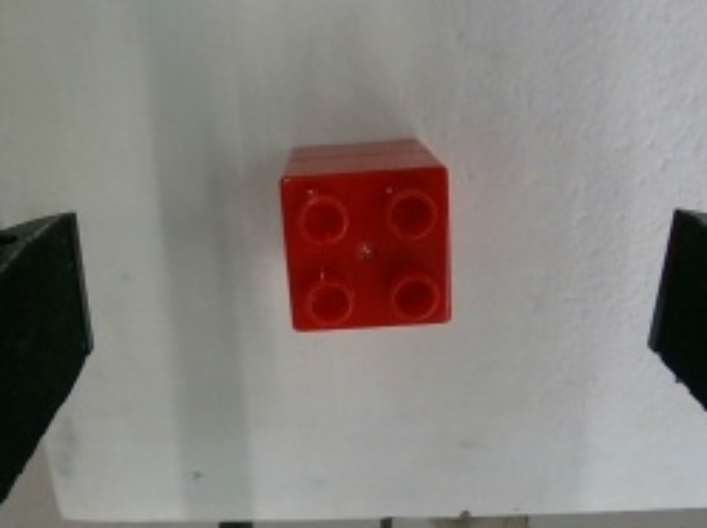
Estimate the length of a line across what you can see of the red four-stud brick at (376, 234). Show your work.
Real size ~ 3.0 cm
Edge pixels: (286, 240), (447, 230)
Size in pixels = sqrt((447 - 286)**2 + (240 - 230)**2) = 161 px
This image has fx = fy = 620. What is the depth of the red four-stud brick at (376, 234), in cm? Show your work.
Distance = focal length * real size / size in pixels = 620 * 3.0 / 161 = 11.6 cm
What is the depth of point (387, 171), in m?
0.113
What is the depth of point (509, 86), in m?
0.149
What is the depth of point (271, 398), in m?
0.170
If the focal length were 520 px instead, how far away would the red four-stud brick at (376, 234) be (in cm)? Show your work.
Distance = focal length * real size / size in pixels = 520 * 3.0 / 161 = 9.7 cm
